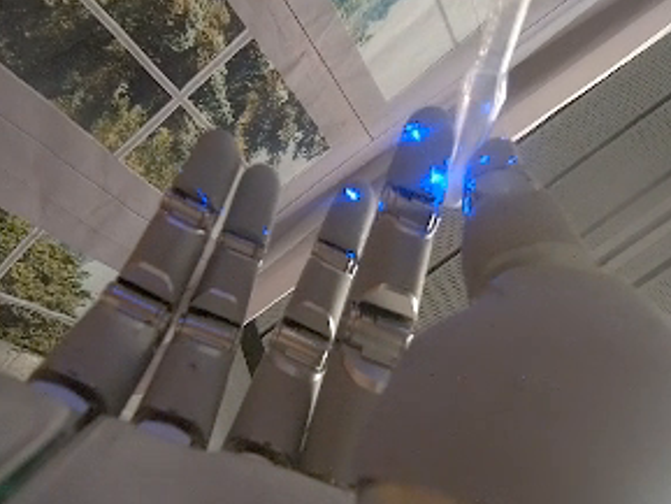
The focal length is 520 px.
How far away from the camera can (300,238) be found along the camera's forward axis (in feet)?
2.918

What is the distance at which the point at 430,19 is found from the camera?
728mm

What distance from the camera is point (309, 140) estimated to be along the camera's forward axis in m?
0.781

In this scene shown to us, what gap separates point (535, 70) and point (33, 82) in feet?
2.219

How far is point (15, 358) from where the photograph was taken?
2.816ft

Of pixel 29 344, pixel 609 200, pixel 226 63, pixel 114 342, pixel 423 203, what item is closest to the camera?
pixel 114 342

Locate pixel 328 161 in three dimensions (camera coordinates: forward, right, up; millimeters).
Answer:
(815, -11, 122)

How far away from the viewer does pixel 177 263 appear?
13.0 centimetres

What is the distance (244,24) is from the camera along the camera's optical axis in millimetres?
656

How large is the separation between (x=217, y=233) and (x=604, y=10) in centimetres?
83.9

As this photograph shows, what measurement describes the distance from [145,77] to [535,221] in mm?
641

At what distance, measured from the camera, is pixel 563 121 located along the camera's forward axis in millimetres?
1634

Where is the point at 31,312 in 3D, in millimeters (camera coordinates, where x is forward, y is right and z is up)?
(808, -476, -91)

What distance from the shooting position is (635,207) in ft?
4.598

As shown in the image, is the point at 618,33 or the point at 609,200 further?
the point at 609,200

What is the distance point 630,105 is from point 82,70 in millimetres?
1487

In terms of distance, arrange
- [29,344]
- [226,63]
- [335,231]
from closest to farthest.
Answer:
[335,231], [226,63], [29,344]

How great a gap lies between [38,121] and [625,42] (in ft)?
2.676

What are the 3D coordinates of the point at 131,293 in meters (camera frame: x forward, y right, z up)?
(0.119, -0.047, -0.009)

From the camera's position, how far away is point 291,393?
0.398 ft

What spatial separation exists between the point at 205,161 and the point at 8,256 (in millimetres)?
722

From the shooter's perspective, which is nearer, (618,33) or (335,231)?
(335,231)
